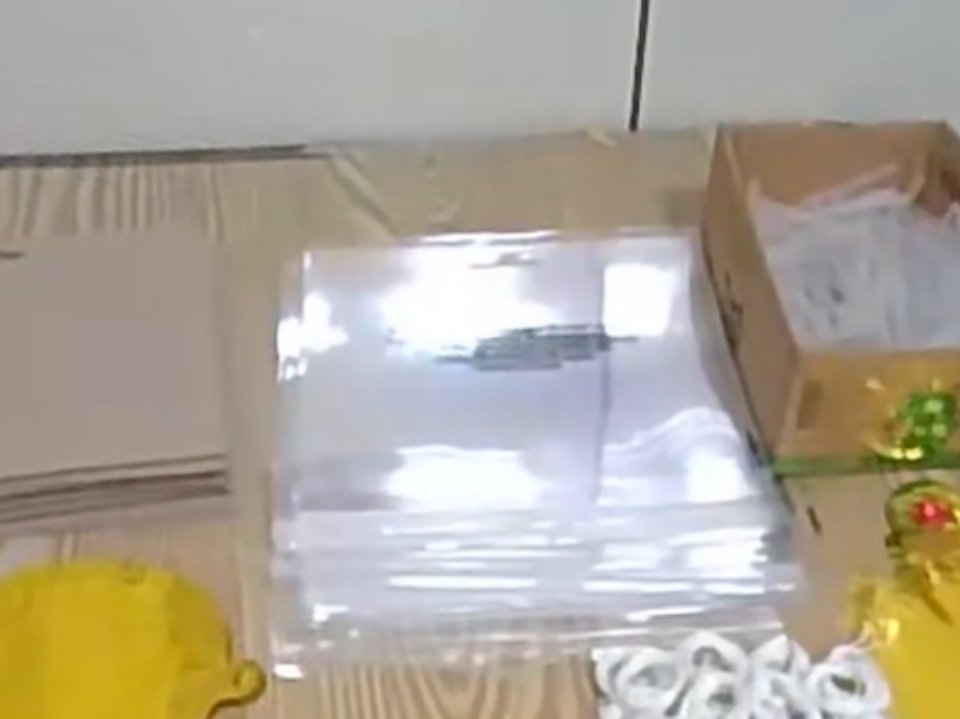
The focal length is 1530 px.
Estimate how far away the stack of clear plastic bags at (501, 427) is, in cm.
67.3
